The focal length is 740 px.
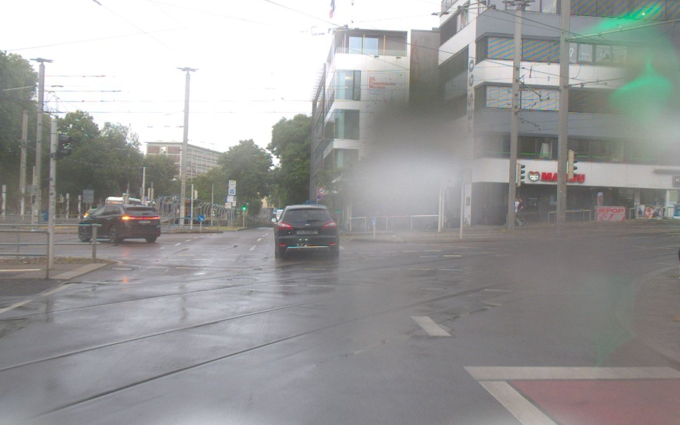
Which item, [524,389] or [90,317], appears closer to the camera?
[524,389]

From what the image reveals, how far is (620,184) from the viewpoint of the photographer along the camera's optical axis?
173ft

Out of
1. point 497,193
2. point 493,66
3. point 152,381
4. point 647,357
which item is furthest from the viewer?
point 497,193

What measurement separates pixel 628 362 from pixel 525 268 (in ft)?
32.2

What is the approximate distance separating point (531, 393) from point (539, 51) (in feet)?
151

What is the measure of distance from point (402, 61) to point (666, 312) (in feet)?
171

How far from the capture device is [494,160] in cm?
4884

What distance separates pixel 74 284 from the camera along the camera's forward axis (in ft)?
45.4

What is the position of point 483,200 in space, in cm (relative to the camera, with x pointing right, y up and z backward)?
(1140, 90, -5874)

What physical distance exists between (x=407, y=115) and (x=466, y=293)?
49.1m

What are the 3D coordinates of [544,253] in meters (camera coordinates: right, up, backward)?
(5.87, -1.13, -21.28)

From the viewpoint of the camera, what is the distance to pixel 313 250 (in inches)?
775

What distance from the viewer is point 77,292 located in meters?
13.0

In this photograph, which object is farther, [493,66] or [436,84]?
[436,84]

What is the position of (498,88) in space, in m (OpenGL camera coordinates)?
(10.53, 7.82, -48.91)

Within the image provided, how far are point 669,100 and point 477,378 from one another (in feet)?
161

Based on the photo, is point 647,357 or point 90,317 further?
point 90,317

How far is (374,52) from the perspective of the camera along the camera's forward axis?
61.0m

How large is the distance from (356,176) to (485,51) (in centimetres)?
1271

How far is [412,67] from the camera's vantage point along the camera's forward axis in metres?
62.3

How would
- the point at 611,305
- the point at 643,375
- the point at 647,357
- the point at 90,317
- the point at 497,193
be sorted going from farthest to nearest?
the point at 497,193, the point at 611,305, the point at 90,317, the point at 647,357, the point at 643,375

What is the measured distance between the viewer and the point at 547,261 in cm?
1920

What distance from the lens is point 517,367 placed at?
735 cm
